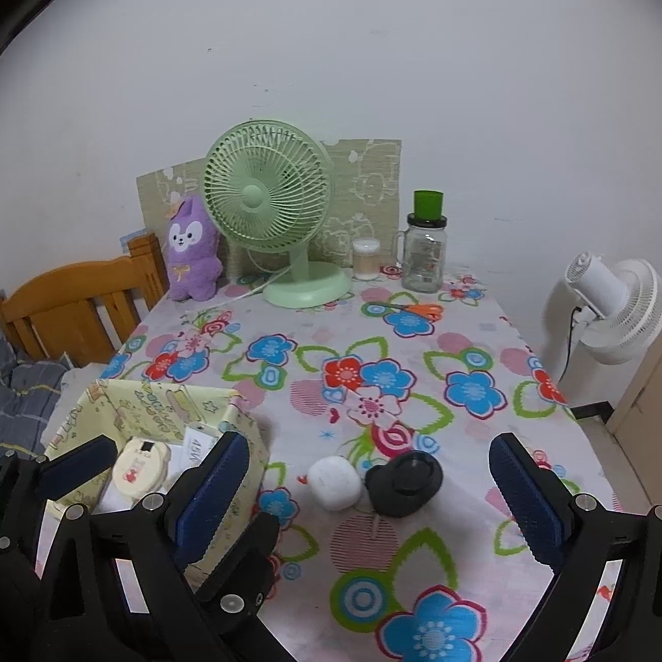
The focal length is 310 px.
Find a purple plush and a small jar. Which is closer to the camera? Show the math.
Purple plush: at (193, 250), depth ≈ 53.0 cm
Small jar: at (367, 258), depth ≈ 60.1 cm
Comparison: 53.0 < 60.1
Closer to the camera: purple plush
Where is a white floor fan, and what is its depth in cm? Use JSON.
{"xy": [615, 311], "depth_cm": 56.3}
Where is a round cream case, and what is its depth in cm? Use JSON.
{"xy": [139, 469], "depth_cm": 25.3}
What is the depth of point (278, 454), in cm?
30.4
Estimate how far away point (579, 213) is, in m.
0.62
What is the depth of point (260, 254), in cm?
65.2
